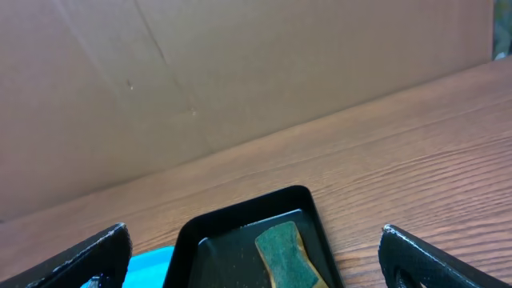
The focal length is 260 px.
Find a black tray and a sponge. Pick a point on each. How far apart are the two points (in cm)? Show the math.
Black tray: at (216, 261), depth: about 34.0 cm
Sponge: at (280, 245), depth: about 28.2 cm
Gap in the image plane: about 9.0 cm
Depth gap = 34.0 - 28.2 = 5.8 cm
Straight-line distance = sqrt(gap in the image plane^2 + depth gap^2) = sqrt(9.0^2 + 5.8^2) = 10.7 cm
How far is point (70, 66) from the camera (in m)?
0.565
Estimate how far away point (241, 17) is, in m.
0.520
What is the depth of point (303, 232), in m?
0.327
